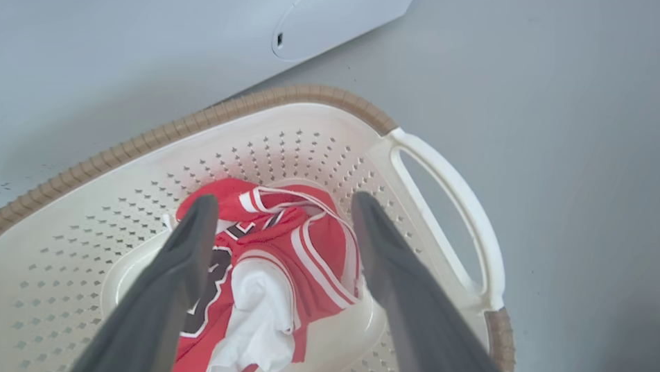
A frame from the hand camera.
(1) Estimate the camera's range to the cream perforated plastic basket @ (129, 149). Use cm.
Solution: 20 centimeters
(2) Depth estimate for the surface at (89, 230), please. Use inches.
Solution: 10 inches
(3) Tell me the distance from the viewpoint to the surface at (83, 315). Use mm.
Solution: 275 millimeters
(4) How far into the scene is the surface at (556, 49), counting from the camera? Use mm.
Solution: 431 millimeters
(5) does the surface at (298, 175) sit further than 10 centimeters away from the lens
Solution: yes
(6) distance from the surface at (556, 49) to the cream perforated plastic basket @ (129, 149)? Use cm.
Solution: 48 centimeters
